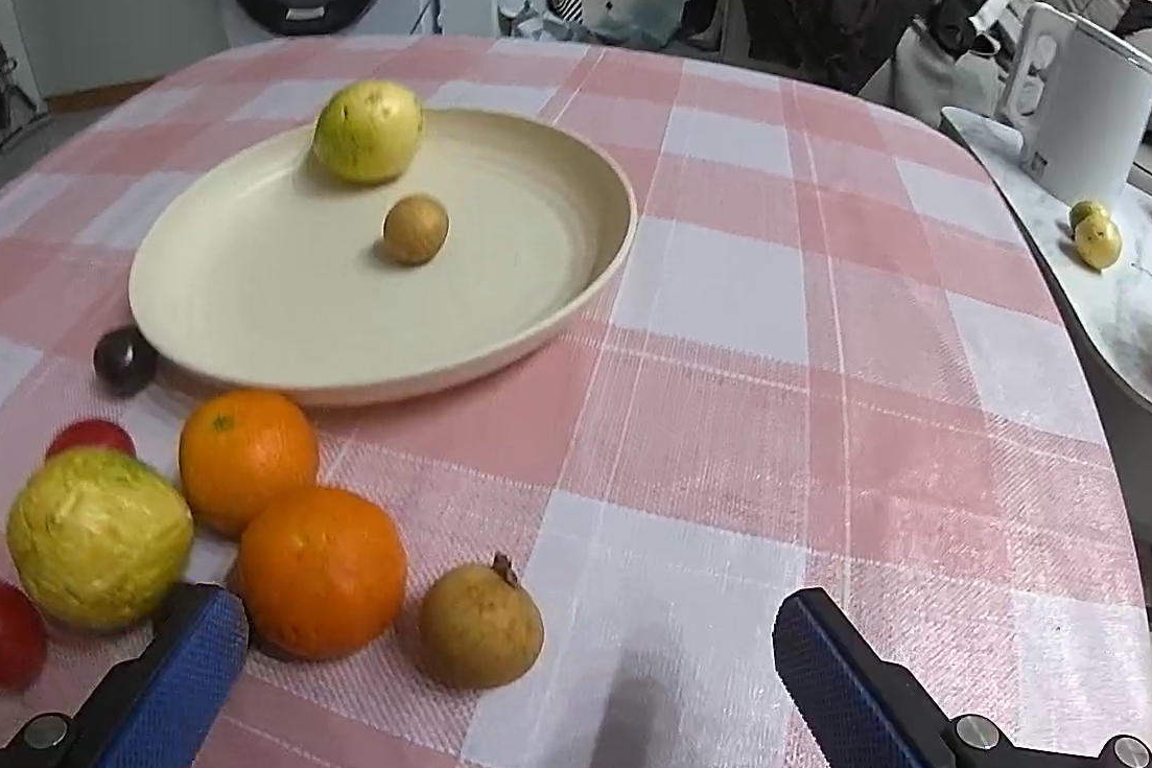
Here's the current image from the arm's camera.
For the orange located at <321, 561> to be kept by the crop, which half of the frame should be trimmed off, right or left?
right
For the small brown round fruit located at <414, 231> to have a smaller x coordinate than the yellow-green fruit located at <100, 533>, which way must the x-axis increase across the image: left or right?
left
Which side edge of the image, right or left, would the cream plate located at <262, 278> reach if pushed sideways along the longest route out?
right
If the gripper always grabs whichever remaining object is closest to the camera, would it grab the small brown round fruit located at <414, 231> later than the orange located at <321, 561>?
yes
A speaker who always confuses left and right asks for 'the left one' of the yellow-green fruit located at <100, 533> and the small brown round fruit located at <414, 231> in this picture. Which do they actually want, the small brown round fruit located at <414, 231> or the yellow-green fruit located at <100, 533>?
the small brown round fruit
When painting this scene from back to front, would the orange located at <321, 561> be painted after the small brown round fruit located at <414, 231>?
yes
